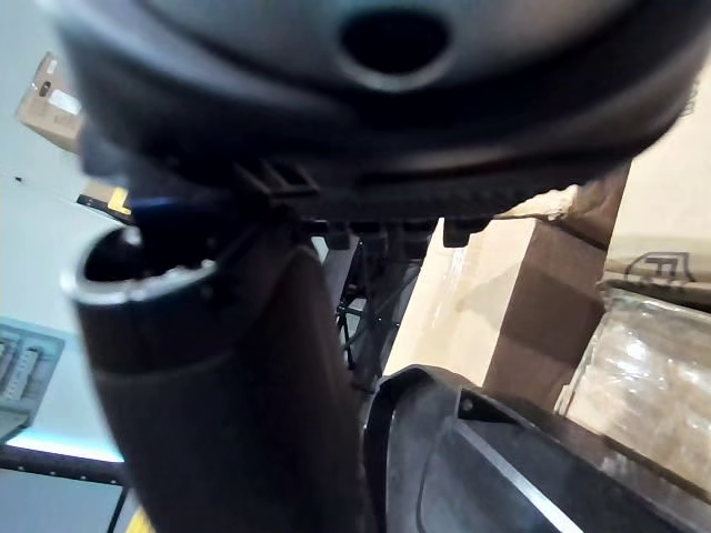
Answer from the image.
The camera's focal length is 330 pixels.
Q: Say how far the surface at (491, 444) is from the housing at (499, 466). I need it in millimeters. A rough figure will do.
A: 7 millimetres
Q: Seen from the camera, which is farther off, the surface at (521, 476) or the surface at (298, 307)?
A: the surface at (521, 476)
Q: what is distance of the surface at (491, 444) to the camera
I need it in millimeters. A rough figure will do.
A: 124 millimetres
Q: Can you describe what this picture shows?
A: A close-up, partly blurry view of black mechanical parts, with cardboard boxes on the right and a pale wall on the left.
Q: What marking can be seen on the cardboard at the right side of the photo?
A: There is a dark printed logo with an outlined shape around a letter-like mark.
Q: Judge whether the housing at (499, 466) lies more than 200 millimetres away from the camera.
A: no
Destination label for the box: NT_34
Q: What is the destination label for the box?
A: The destination label for the box is NT_34.
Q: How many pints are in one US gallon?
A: 8 pints
